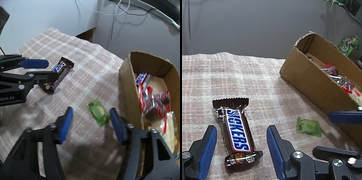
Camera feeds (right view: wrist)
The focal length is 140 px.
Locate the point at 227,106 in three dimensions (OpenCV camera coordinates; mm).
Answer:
(-49, 18, 145)

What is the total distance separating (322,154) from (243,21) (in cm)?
60.1

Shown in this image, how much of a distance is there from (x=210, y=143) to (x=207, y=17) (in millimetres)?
571

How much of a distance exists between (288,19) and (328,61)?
0.409 m

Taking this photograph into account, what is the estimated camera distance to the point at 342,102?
19.5 cm

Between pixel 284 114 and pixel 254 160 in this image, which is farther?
pixel 284 114

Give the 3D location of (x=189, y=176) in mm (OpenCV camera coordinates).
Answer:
(-41, 47, 53)

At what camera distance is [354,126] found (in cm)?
20.3

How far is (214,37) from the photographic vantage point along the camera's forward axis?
570mm

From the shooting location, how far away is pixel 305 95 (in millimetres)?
235

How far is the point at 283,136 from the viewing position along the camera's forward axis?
16.9 centimetres

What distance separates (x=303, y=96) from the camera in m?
0.236

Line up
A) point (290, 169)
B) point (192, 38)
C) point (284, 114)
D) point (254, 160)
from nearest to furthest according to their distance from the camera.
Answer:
point (290, 169) → point (254, 160) → point (284, 114) → point (192, 38)

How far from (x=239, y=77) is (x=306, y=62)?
102 mm

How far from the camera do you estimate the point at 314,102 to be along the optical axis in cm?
23.2

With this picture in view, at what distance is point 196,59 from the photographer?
186 millimetres

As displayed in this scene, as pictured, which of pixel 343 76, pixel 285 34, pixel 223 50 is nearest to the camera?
pixel 343 76

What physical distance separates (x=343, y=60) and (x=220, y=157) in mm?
339

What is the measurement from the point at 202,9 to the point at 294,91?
0.504m

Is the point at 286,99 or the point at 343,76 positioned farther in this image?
the point at 343,76

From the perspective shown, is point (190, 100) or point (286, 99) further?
point (286, 99)

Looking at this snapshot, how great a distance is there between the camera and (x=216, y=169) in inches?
4.39

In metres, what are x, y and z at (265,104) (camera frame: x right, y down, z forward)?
(-0.009, 0.020, 0.190)
